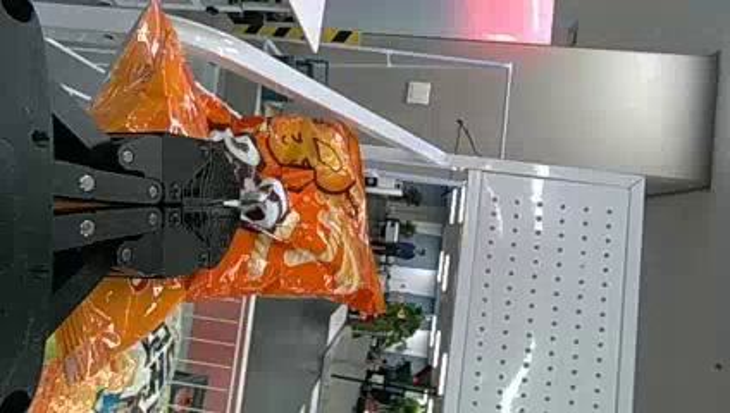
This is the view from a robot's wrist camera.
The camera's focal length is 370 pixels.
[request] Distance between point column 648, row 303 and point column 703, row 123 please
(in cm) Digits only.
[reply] 106.2
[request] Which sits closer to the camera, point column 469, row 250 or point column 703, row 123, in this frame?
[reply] point column 469, row 250
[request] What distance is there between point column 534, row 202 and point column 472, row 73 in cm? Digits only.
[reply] 183.8
